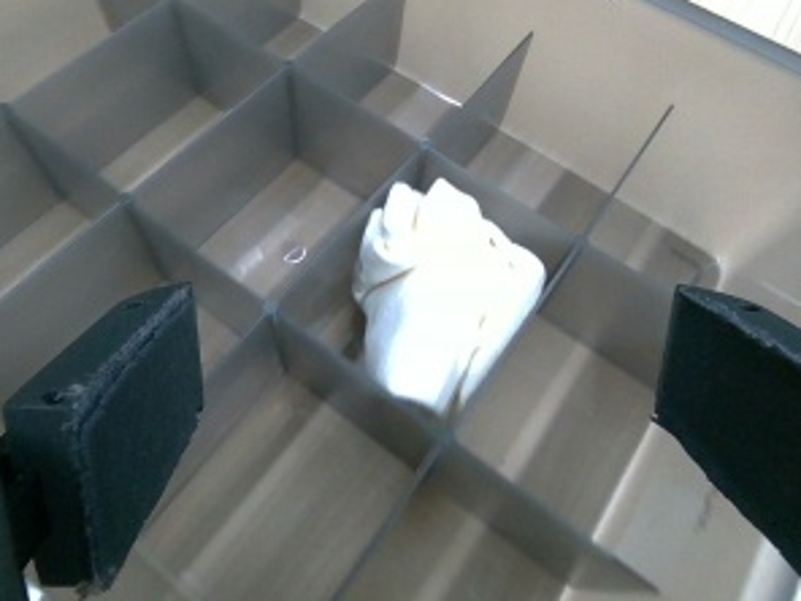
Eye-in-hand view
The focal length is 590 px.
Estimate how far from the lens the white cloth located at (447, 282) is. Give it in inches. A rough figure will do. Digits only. 7
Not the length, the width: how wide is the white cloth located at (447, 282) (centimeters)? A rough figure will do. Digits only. 5
